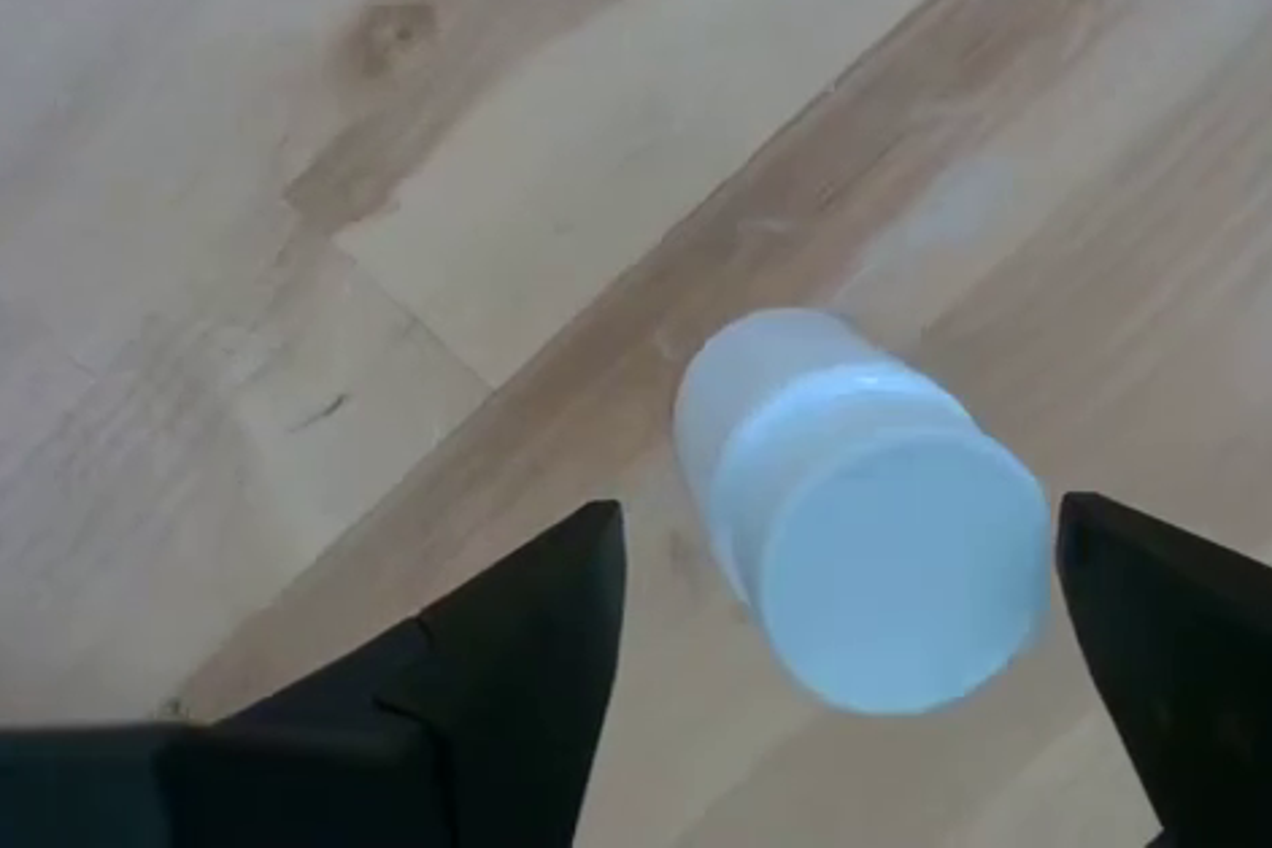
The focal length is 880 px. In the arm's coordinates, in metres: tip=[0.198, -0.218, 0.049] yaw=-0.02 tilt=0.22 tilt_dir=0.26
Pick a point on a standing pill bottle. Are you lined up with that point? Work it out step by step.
Standing pill bottle: pixel (862, 511)
Where the gripper would land: (835, 523)
Offset right in the picture ≈ 0.000 m
Offset up in the picture ≈ 0.007 m
Picture right, in the arm's axes = (cos(yaw), sin(yaw)) = (cos(-0.02), sin(-0.02)) = (1.000, -0.020)
Picture up, in the arm's axes = (-sin(yaw), cos(yaw)) = (0.020, 1.000)
Move = offset right * picture right + offset up * picture up = 0.000 * (1.000, -0.020) + 0.007 * (0.020, 1.000) = (0.000, 0.007) m
New position = tip + move = (0.198, -0.218) + (0.000, 0.007) = (0.198, -0.211) m
Distance to move = sqrt(0.000^2 + 0.007^2) = 0.007 m
Lined up (within 0.02 m)? 0.007 < 0.02, so yes
